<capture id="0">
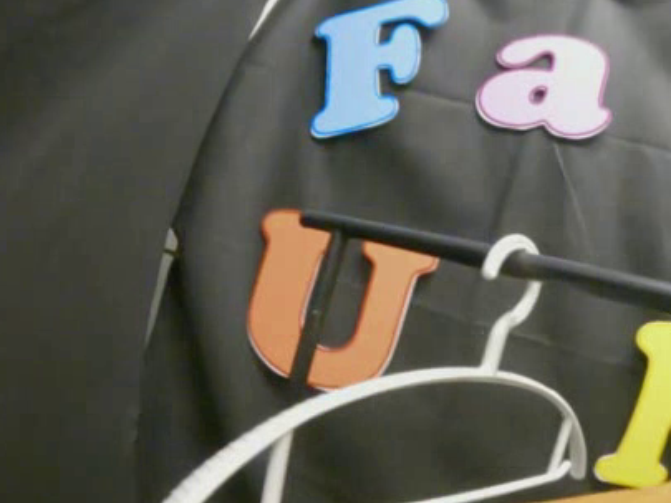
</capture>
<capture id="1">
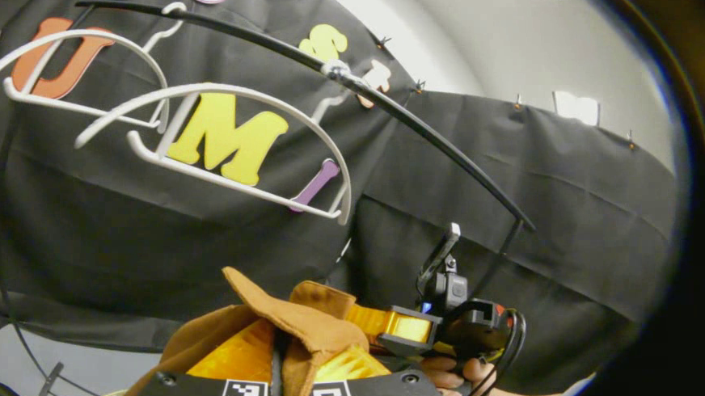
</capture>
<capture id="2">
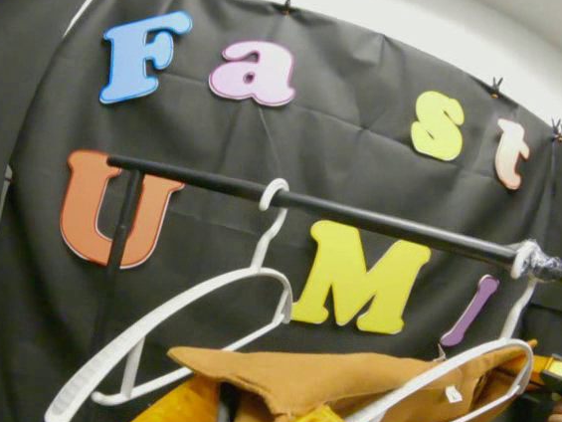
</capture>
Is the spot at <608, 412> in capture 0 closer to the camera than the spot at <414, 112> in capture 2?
yes
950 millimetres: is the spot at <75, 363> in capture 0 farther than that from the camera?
no
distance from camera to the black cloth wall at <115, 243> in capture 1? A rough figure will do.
~479 millimetres
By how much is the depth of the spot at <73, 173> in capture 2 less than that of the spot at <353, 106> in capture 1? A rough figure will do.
364 millimetres
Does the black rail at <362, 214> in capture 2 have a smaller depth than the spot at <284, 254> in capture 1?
yes
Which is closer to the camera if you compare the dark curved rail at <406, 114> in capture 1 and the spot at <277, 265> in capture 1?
the dark curved rail at <406, 114> in capture 1
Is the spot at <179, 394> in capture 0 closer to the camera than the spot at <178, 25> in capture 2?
no
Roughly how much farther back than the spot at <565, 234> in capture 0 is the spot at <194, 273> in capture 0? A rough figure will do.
~162 millimetres
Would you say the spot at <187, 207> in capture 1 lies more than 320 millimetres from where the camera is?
yes
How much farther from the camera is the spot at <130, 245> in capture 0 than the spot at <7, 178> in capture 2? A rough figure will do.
231 millimetres
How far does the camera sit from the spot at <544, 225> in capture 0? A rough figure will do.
~649 millimetres
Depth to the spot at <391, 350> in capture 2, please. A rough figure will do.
~692 millimetres
